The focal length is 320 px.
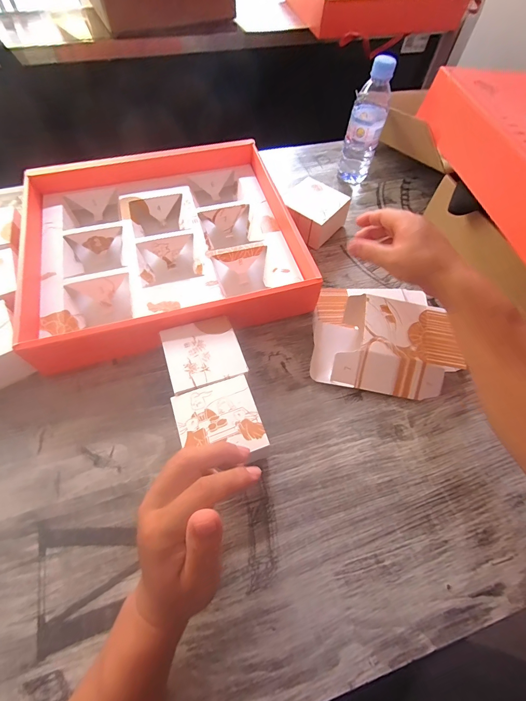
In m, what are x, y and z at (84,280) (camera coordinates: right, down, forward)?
(-0.246, -0.096, 0.444)

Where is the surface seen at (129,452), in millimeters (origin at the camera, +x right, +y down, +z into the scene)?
(-155, 119, 374)

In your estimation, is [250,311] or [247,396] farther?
[250,311]

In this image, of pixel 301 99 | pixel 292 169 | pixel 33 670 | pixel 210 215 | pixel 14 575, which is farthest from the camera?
pixel 301 99

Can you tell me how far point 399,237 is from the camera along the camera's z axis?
37.0 centimetres

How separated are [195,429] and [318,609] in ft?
0.689

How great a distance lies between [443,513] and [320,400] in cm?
18.1

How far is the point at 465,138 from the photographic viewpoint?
17.52 inches

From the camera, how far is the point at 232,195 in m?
0.579

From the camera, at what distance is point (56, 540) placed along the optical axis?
0.332 m

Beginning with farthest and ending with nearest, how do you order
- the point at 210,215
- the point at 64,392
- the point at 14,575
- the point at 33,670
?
the point at 210,215, the point at 64,392, the point at 14,575, the point at 33,670

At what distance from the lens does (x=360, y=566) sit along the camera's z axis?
330 mm

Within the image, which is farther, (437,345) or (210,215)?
(210,215)

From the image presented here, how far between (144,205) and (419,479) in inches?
22.07

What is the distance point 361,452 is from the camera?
1.259 feet

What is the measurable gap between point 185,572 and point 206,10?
110.0 centimetres

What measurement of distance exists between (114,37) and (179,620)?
3.521ft

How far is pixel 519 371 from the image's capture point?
29.2 cm

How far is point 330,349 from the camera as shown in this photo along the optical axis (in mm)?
418

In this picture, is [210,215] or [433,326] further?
[210,215]

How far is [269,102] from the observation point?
0.905m

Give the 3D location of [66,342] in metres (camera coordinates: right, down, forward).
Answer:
(-0.228, -0.009, 0.374)

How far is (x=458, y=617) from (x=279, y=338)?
0.352 metres
